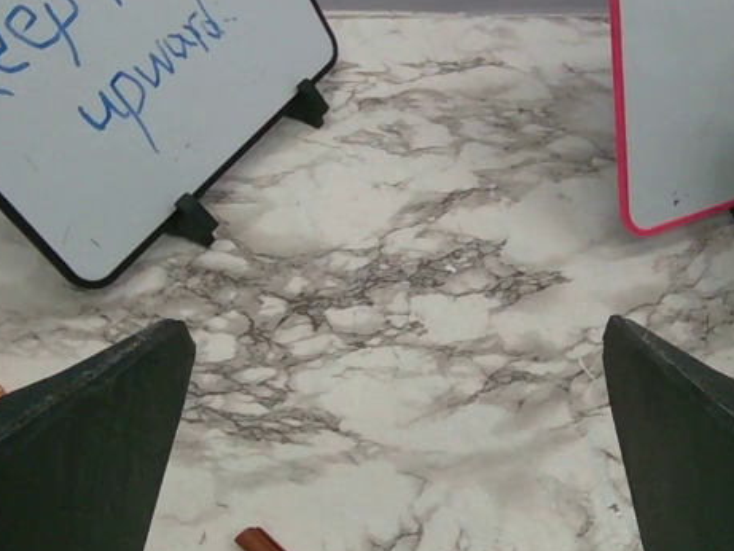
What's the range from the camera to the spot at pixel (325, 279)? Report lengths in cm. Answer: 48.7cm
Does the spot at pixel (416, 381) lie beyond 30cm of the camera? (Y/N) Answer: Y
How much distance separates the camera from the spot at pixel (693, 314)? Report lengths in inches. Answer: 19.7in
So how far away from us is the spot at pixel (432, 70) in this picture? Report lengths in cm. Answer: 63.1cm
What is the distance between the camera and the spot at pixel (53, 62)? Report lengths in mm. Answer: 416mm
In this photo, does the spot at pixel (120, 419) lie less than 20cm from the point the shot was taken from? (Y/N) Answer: Y
